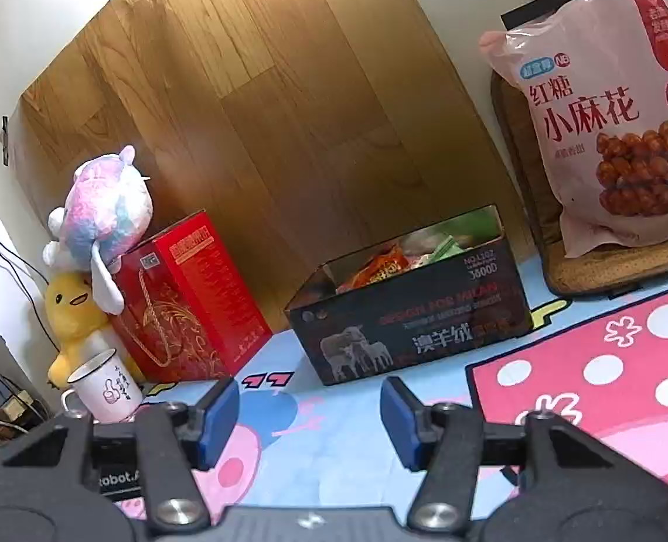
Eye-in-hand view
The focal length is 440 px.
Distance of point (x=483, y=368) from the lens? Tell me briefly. The camera sees point (x=483, y=368) at a depth of 31.5 cm.
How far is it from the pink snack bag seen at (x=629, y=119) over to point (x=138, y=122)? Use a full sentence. As the crow flies, the pink snack bag seen at (x=629, y=119) to point (x=138, y=122) is 59.5 cm.
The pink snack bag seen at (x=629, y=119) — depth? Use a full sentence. In this image, the depth of the pink snack bag seen at (x=629, y=119) is roughly 29.9 cm.
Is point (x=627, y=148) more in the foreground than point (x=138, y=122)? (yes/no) Yes
